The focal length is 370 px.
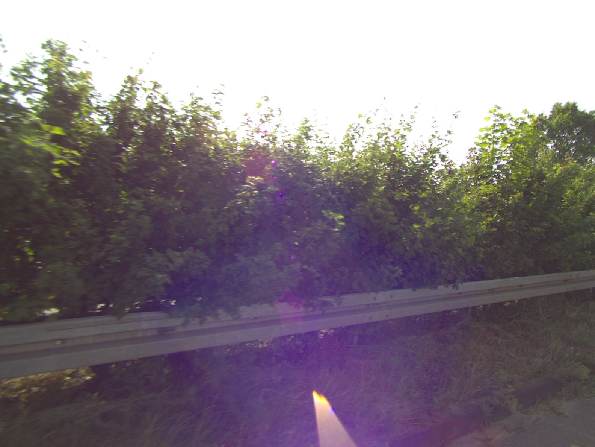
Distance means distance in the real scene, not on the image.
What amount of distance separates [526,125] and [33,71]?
6.01 m

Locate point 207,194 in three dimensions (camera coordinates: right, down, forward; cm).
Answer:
(-68, -21, 278)

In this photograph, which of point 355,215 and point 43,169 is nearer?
point 43,169

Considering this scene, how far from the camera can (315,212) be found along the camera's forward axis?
3.00 metres

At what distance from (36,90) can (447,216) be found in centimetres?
348

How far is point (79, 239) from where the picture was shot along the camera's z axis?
217 centimetres

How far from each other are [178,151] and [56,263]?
126cm

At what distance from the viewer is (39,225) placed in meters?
2.07

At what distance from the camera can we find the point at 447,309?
461 cm

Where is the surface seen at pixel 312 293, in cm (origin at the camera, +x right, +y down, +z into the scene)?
(12, 56, 307)

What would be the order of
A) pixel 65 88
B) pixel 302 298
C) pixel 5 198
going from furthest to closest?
pixel 302 298, pixel 65 88, pixel 5 198

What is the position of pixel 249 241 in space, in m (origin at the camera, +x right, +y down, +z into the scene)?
(-0.38, 0.14, 2.89)

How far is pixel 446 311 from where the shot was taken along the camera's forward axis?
4615 millimetres

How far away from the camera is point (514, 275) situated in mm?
4883

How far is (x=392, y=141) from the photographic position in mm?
3890

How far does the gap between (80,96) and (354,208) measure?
7.24 feet

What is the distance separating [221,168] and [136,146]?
2.09 ft

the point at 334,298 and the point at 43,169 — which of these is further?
the point at 334,298

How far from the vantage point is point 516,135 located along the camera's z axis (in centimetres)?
581

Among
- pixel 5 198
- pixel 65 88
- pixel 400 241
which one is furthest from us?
pixel 400 241

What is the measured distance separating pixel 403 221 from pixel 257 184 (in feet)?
5.57

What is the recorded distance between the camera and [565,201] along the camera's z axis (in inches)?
238

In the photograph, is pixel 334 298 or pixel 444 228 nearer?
pixel 334 298
